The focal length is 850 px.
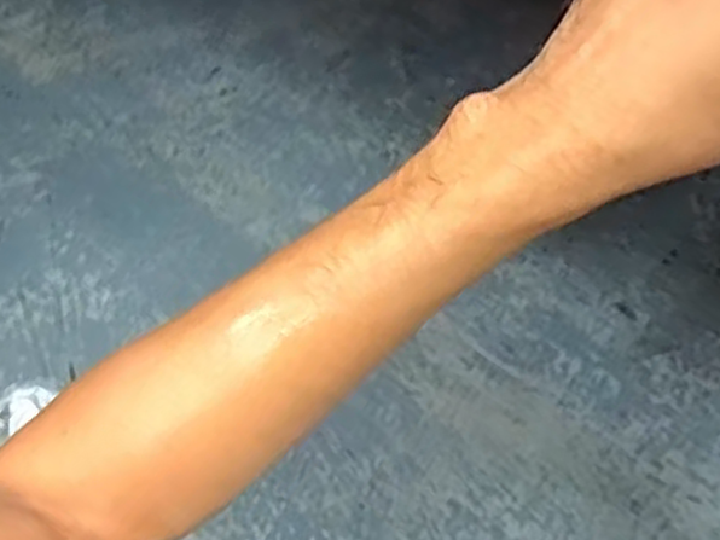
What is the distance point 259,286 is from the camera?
1.081 feet

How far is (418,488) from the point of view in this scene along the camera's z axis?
0.863m

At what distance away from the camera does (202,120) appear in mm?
1070

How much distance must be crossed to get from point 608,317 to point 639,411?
0.108 m

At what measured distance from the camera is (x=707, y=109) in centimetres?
28.6

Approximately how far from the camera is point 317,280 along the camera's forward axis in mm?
318

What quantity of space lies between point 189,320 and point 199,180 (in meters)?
0.707

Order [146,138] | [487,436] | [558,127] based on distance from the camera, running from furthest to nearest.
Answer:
[146,138], [487,436], [558,127]

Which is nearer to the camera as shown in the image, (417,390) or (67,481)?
(67,481)

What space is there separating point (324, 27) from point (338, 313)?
96.8cm

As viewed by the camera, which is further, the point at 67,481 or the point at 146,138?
the point at 146,138

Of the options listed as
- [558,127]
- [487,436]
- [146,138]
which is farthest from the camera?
[146,138]

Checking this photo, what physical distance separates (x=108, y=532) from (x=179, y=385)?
0.067 meters

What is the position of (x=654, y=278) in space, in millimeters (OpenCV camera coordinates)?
(324, 9, 1050)

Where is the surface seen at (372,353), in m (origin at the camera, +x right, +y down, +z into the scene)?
(0.004, 0.031, 0.330)

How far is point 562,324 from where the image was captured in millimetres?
997

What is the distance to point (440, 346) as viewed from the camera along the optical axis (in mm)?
952

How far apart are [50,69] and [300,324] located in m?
0.902

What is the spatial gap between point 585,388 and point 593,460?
79 mm

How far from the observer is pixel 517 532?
0.860 meters

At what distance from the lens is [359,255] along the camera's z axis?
0.316 metres

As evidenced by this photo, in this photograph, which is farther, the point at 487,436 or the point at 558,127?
the point at 487,436

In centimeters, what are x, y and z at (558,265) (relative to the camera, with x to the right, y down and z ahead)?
(22.0, -0.6, 103.8)
